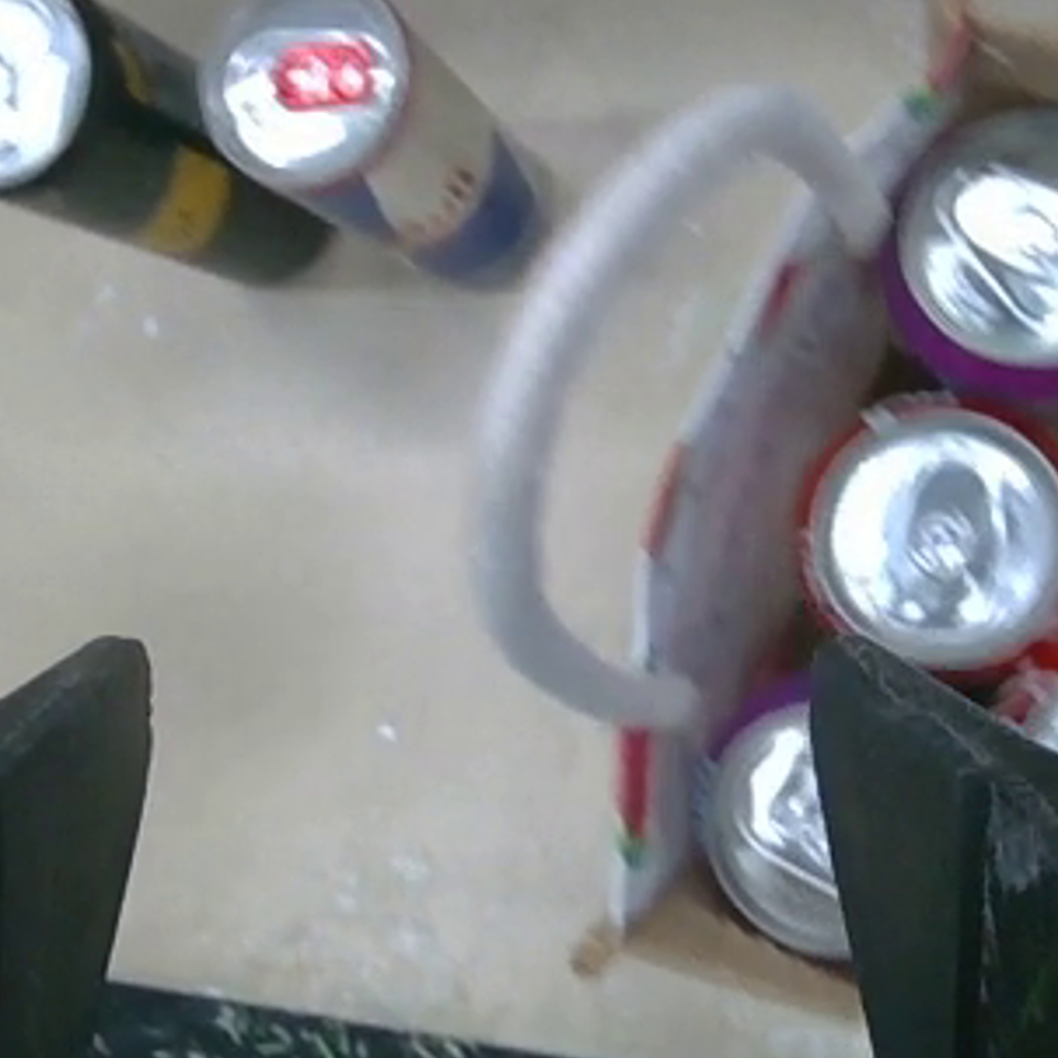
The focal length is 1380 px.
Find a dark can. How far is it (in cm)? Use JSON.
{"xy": [54, 103], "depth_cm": 32.6}
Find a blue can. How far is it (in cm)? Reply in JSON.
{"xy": [333, 103], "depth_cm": 31.8}
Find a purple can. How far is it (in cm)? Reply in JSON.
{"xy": [1038, 249], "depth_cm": 28.9}
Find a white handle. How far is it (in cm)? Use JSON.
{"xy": [672, 172], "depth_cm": 18.0}
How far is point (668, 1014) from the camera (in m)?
0.424
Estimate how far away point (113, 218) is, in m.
0.365
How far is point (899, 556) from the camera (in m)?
0.296
